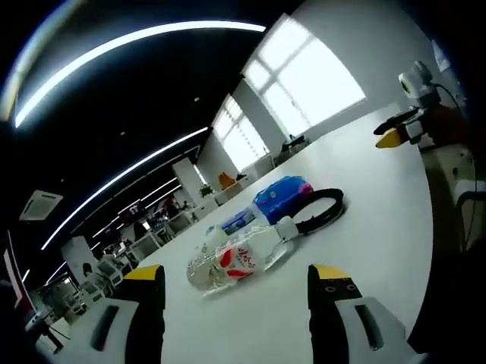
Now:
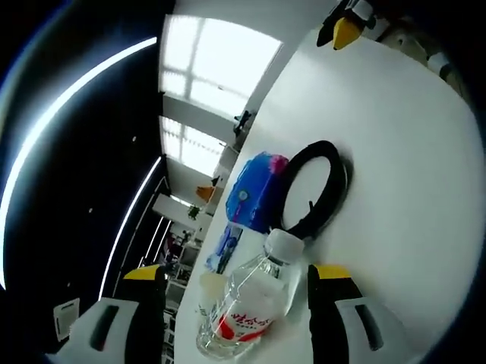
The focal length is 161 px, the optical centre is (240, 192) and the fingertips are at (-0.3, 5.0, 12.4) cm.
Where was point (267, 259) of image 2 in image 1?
[276, 229]
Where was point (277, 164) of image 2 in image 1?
[305, 189]
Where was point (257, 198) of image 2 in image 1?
[280, 201]
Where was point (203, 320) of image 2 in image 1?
[201, 255]
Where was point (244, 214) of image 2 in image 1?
[266, 206]
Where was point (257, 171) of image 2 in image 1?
[290, 185]
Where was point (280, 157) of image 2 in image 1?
[309, 186]
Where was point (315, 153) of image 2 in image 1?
[331, 194]
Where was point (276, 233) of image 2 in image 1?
[287, 218]
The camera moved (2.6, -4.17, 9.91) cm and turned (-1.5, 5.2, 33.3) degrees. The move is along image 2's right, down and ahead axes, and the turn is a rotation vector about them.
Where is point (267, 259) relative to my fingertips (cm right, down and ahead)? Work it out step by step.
Match in image 1: (276, 229)
Lens distortion: small
With the camera's turn undone = (276, 229) rotated by (1.5, -5.2, -33.3) degrees = (274, 203)
Disparity in y = 203 − 259 = -56 px
Pixels from centre = 203 − 192 = 11 px
Depth = (focal length × move down − pixels from centre × move ahead) / disparity = (161 × (-4.17) − 11 × 9.91) / (-56) = (-671.37 − 109.01) / (-56) = -780.38 / (-56) = 13.9 cm
Right of the camera ≈ 2.5 cm
Down from the camera ≈ 6.3 cm
Offset = (right, down, depth) − fingertips = (2.5, 6.3, 13.9) − (-0.3, 5.0, 12.4) = (2.8, 1.3, 1.5) cm
Between the fingers? maybe
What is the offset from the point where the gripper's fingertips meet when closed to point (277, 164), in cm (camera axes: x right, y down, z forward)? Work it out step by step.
Match in image 1: (305, 189)
Lens distortion: small
With the camera's turn undone = (305, 189) rotated by (1.5, -5.2, -33.3) degrees = (277, 155)
Disparity in y = 155 − 164 = -9 px, too small to triangulate
Estimated depth ≈ 26.4 cm
Right of the camera = (x − centre x) × depth / focal length = (277 − 240) × 26.4 / 161 = 6.1 cm
Down from the camera = (y − centre y) × depth / focal length = (164 − 192) × 26.4 / 161 = -4.6 cm
Offset = (right, down, depth) − fingertips = (6.1, -4.6, 26.4) − (-0.3, 5.0, 12.4) = (6.4, -9.6, 14.0) cm
Between the fingers? no
